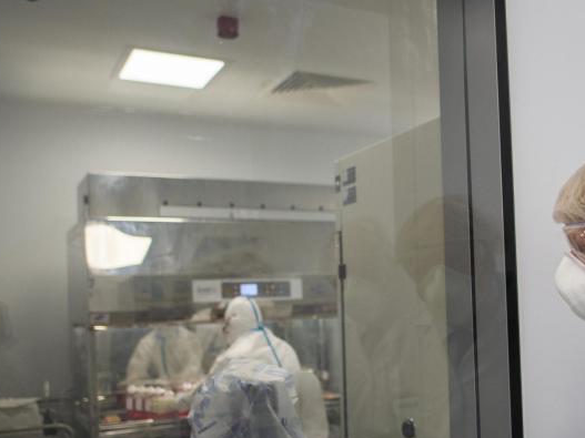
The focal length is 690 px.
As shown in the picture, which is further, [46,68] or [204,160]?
[204,160]

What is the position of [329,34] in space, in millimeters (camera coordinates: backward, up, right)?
(-1655, 442, 90)

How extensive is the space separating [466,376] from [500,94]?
1.86 ft

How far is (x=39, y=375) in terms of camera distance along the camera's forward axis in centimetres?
139

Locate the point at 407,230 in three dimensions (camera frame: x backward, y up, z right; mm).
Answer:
(-1502, -25, 257)

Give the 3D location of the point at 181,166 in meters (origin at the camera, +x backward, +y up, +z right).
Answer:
(-1.89, 0.14, -0.29)

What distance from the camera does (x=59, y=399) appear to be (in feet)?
4.83

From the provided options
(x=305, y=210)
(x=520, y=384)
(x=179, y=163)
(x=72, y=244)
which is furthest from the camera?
(x=305, y=210)

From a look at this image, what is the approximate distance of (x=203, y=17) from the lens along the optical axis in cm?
168

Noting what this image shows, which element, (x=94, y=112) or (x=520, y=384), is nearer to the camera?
(x=520, y=384)

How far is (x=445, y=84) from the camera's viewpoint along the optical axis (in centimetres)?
142

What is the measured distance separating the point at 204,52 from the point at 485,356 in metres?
1.06

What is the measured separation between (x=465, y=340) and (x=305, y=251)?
1.25m

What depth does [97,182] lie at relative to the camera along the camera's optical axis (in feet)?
5.20

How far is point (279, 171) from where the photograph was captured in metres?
2.04

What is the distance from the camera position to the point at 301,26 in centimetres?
161

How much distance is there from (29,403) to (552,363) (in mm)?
998

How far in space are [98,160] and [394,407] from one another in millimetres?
891

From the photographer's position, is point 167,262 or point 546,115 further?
point 167,262

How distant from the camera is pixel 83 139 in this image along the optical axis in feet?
5.26

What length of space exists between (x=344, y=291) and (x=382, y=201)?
41 cm

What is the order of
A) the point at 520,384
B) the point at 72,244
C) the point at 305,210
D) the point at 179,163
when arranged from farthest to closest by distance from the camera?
the point at 305,210 → the point at 179,163 → the point at 72,244 → the point at 520,384

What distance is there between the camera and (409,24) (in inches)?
60.1
